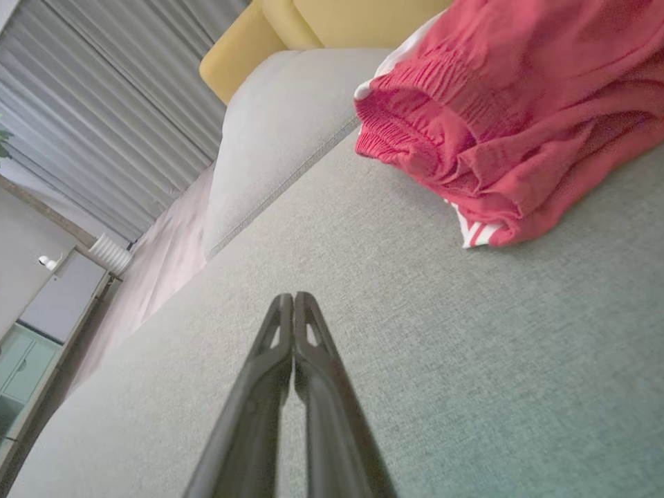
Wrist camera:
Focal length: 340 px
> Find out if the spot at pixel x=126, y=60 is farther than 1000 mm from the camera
Yes
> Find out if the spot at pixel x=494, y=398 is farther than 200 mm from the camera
No
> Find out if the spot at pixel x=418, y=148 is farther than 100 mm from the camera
Yes
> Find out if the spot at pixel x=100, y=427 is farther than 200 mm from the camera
Yes
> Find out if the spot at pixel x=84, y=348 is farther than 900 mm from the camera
Yes
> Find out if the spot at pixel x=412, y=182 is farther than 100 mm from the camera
Yes
